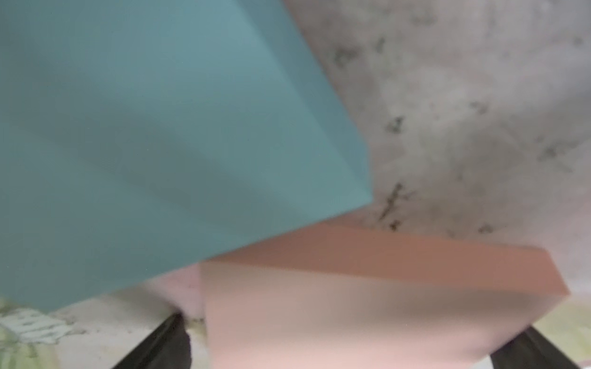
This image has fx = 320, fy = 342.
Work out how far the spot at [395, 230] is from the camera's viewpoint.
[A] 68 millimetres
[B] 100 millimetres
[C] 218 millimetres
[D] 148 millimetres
A
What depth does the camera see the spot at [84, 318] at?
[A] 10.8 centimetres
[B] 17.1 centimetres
A
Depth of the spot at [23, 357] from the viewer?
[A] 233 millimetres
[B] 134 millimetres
B
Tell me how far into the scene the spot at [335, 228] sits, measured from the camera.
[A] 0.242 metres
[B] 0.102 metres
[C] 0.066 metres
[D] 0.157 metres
C
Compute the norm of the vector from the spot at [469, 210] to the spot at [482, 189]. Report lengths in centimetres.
0.6 centimetres
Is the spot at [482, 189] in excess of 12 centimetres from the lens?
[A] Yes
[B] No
B
